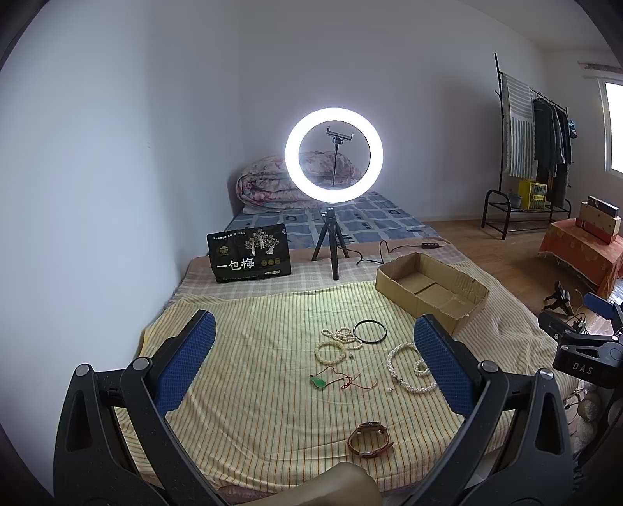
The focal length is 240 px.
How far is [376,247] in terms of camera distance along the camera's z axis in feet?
2.77

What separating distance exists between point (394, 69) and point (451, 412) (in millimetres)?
2118

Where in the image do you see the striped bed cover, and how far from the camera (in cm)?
(249, 408), 31.5 cm

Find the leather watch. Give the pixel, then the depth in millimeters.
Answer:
[369,432], 267 millimeters

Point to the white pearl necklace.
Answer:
(405, 368)

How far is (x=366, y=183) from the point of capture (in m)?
0.63

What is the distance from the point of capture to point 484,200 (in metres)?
1.98

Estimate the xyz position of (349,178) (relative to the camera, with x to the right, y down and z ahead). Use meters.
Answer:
(0.217, -0.395, 1.367)

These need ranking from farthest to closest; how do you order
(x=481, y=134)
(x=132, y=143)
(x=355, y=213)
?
(x=481, y=134) → (x=355, y=213) → (x=132, y=143)

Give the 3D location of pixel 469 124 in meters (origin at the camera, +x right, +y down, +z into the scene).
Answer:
(1.443, -1.118, 1.658)

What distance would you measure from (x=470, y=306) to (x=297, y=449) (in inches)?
19.19

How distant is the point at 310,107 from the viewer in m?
1.60

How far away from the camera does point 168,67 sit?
0.51 metres

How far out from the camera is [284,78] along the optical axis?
1.48 m

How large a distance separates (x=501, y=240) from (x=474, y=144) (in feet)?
3.05

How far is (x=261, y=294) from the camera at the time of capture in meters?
0.62

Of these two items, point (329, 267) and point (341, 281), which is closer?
point (341, 281)

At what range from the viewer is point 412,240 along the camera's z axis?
881 millimetres

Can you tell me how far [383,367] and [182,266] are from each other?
66.8cm

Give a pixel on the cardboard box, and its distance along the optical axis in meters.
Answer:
(430, 290), 0.567 meters

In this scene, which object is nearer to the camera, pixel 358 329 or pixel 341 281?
pixel 358 329
